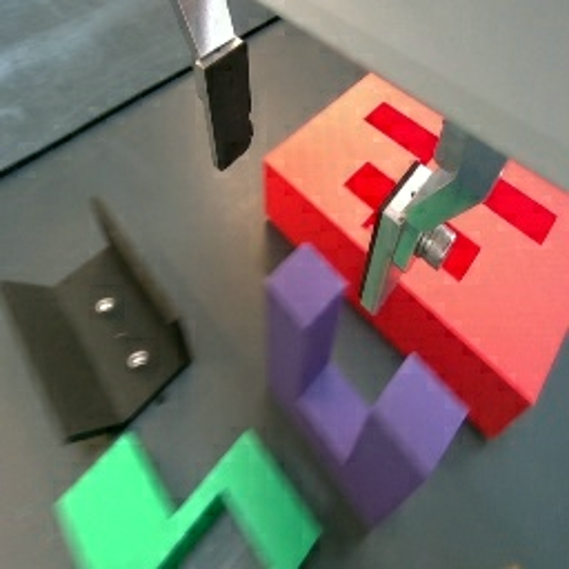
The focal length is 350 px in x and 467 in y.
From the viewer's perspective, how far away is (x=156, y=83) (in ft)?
1.42

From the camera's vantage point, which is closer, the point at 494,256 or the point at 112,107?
the point at 494,256

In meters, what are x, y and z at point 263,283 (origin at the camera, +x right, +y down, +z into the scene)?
(-0.013, -0.001, 0.302)

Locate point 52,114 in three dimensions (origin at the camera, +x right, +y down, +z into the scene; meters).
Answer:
(-0.249, -0.141, 0.379)

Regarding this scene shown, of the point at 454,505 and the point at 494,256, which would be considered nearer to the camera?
the point at 454,505

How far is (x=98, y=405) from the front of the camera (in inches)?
9.24

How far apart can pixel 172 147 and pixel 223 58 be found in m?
0.27

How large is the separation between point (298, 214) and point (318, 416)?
0.13 m

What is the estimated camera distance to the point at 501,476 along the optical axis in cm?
23.2

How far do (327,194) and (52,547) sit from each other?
25.7 cm

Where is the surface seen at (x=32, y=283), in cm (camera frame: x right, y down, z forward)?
(-21.4, -0.1, 29.9)

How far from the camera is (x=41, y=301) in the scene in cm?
26.8

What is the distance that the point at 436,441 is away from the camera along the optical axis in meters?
0.14

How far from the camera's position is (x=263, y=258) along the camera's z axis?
31.5 centimetres

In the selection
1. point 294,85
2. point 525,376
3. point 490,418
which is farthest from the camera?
point 294,85

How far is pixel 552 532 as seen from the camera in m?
0.22

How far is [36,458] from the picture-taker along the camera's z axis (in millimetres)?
234

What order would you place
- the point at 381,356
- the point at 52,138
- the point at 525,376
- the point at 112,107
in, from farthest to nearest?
the point at 112,107
the point at 52,138
the point at 381,356
the point at 525,376

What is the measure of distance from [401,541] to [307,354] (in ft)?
0.37

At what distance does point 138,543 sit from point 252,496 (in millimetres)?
63

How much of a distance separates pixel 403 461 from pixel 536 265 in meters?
0.18

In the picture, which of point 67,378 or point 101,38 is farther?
point 101,38

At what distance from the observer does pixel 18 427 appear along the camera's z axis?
0.24m
